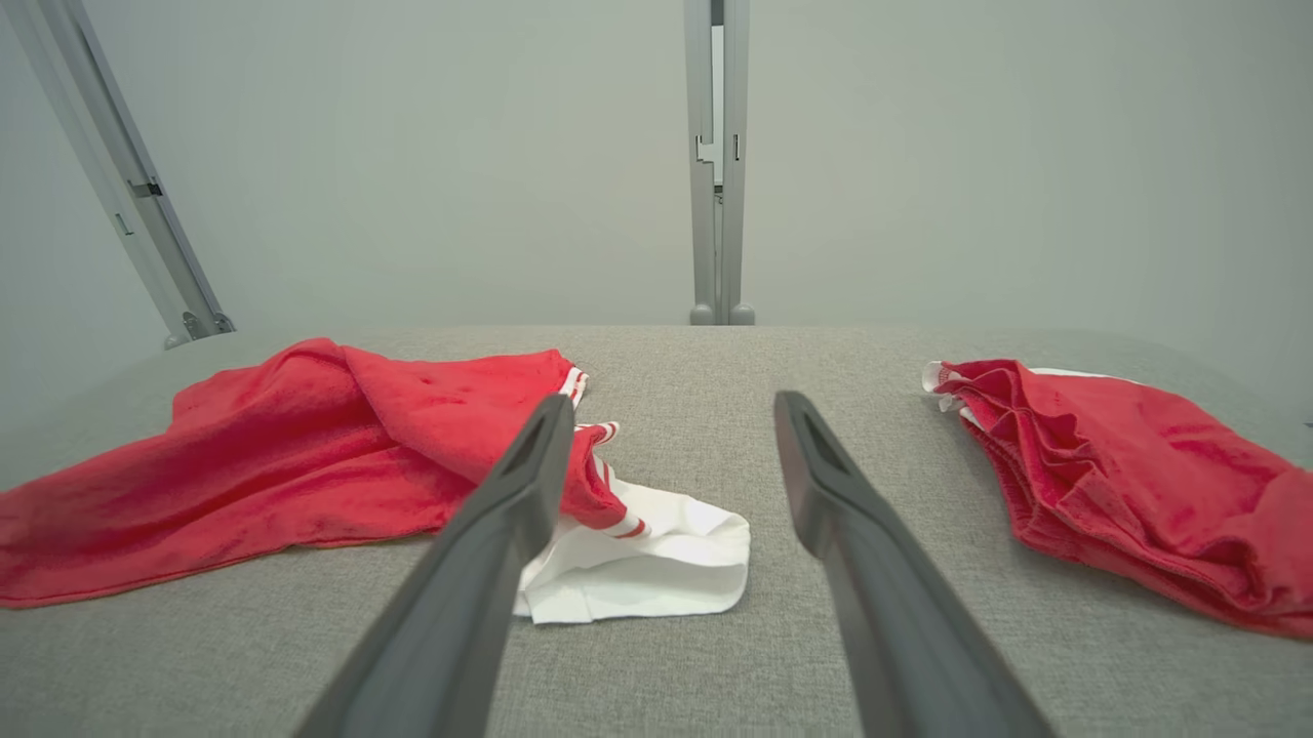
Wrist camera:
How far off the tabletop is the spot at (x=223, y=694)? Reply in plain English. It's 0.0 centimeters up.
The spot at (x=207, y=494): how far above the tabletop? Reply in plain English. It's 2.6 centimeters up.
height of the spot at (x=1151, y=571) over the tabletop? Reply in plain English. It's 1.6 centimeters up.
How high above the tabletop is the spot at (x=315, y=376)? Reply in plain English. It's 6.5 centimeters up.
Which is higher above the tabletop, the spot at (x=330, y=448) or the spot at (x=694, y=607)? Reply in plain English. It's the spot at (x=330, y=448).
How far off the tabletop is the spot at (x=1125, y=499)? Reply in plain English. It's 4.2 centimeters up.
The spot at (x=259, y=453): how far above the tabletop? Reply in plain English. Its height is 3.7 centimeters.
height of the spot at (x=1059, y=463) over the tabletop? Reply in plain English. Its height is 5.0 centimeters.
